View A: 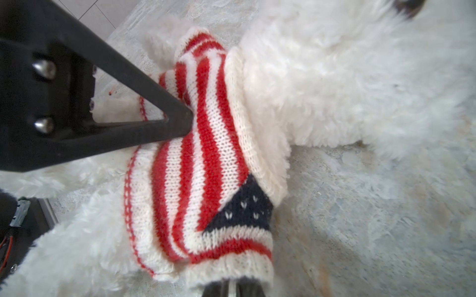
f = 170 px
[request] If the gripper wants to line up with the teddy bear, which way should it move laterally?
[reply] right
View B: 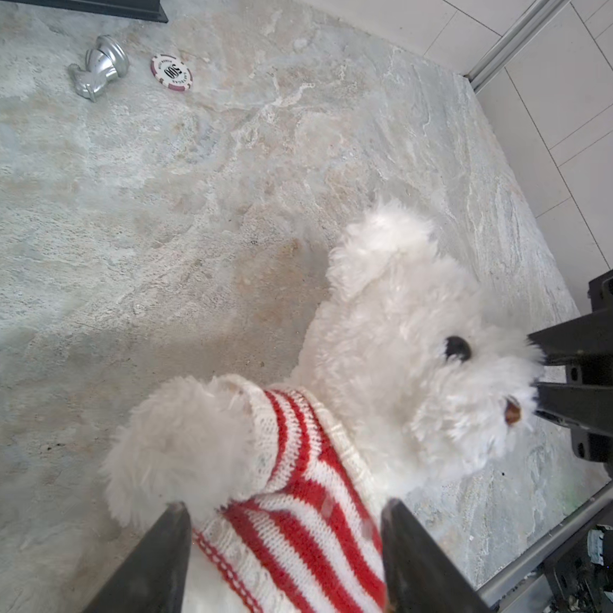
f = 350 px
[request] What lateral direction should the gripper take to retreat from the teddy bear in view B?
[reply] left
